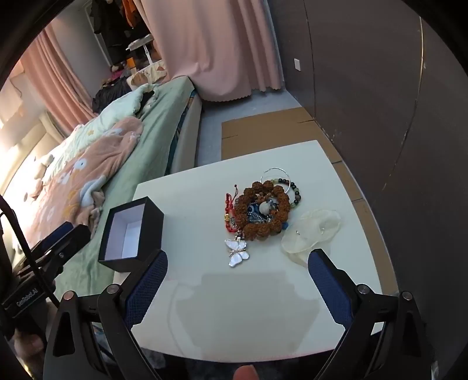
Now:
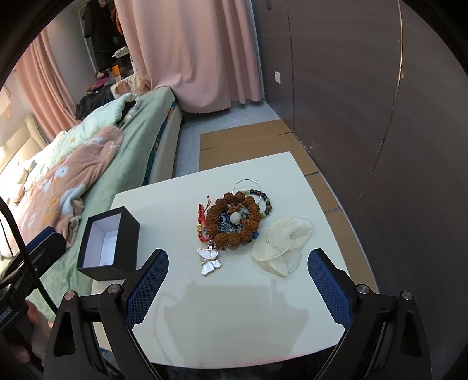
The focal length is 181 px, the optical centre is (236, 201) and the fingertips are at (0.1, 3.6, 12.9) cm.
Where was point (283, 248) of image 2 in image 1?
[313, 241]
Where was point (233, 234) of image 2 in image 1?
[263, 225]
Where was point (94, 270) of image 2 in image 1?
[116, 263]
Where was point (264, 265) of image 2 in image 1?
[294, 258]
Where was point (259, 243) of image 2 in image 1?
[289, 234]
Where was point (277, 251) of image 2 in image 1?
[307, 243]
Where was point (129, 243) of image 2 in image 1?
[153, 234]
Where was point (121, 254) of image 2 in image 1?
[144, 245]
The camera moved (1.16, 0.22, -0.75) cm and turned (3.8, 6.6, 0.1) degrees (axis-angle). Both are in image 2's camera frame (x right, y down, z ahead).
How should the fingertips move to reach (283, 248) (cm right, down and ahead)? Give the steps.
In image 1: (313, 241)
Lens distortion: small
Corrected for the turn = (313, 241) rotated by (-3.8, -6.6, -0.1) degrees = (291, 252)
Disparity in x = 291 - 283 = 8 px, too small to triangulate
Depth by eye ≈ 21.7 cm
Right of the camera ≈ 5.9 cm
Down from the camera ≈ 6.0 cm
Offset = (right, down, depth) - fingertips = (5.9, 6.0, 21.7) - (0.1, 3.6, 12.9) = (5.8, 2.4, 8.8) cm
Between the fingers? no
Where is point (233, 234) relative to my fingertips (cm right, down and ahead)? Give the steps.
In image 1: (263, 225)
Lens distortion: small
Corrected for the turn = (263, 225) rotated by (-3.8, -6.6, -0.1) degrees = (242, 237)
Disparity in x = 242 - 233 = 9 px, too small to triangulate
Depth by eye ≈ 23.7 cm
Right of the camera = (x - centre x) * depth / focal length = (233 - 236) * 23.7 / 181 = -0.4 cm
Down from the camera = (y - centre y) * depth / focal length = (234 - 201) * 23.7 / 181 = 4.3 cm
Offset = (right, down, depth) - fingertips = (-0.4, 4.3, 23.7) - (0.1, 3.6, 12.9) = (-0.5, 0.7, 10.8) cm
Between the fingers? no
